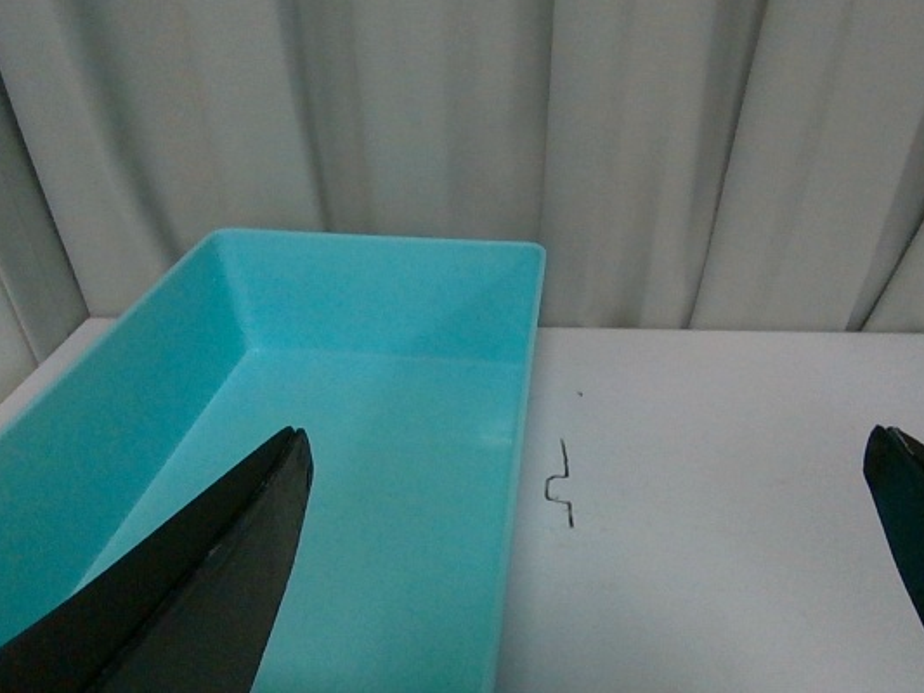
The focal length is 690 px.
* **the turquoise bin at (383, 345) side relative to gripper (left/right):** Left
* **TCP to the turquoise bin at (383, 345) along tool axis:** 358 mm
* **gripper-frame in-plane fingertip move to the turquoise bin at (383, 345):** Left 109 mm / down 233 mm
